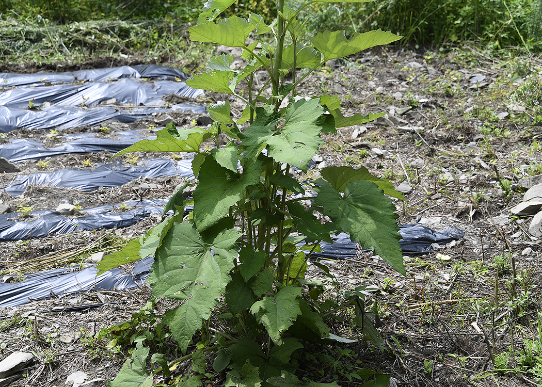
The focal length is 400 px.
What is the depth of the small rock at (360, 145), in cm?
379.3
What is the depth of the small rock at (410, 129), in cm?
393.2
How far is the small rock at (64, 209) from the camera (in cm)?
280.7
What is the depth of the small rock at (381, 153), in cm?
364.8
